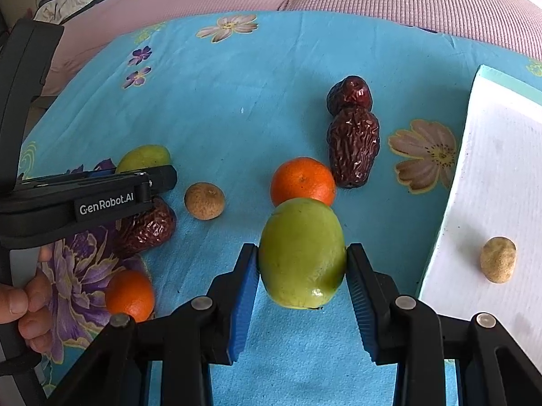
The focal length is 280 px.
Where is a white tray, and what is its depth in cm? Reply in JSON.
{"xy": [532, 180], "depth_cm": 15.8}
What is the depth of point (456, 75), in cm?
23.2
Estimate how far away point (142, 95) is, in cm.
26.8
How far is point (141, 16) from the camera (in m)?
0.48
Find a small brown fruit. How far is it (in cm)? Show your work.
Position in the image: (204, 198)
Edges: (204, 182), (204, 220)
Size in pixels = 220 - 182 = 38 px
Physical size ~ 2.4 cm
Depth = focal length * physical size / size in pixels = 280 * 2.4 / 38 = 17.7 cm
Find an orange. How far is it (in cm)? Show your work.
Position in the image: (302, 176)
Edges: (271, 181), (334, 181)
Size in pixels = 334 - 271 = 63 px
Physical size ~ 3.7 cm
Depth = focal length * physical size / size in pixels = 280 * 3.7 / 63 = 16.4 cm
